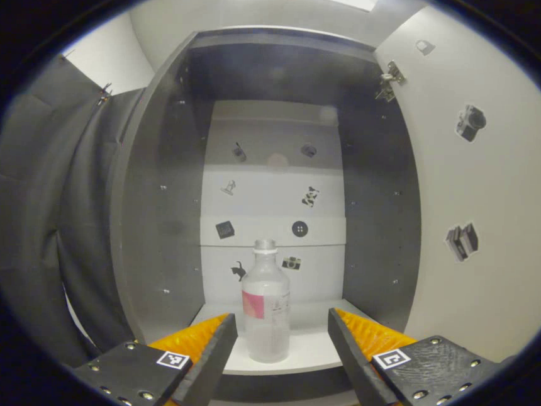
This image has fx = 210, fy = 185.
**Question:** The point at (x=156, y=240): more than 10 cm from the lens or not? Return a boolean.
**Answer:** True

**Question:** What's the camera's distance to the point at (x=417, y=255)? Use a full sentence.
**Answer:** The z-distance from the camera to the point at (x=417, y=255) is 22.2 cm.

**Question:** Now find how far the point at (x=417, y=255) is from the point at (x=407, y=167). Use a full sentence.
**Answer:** Going straight from the point at (x=407, y=167) to the point at (x=417, y=255) covers 15.3 cm.

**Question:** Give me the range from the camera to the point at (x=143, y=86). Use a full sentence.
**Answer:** The distance between the lens and the point at (x=143, y=86) is 80.1 cm.

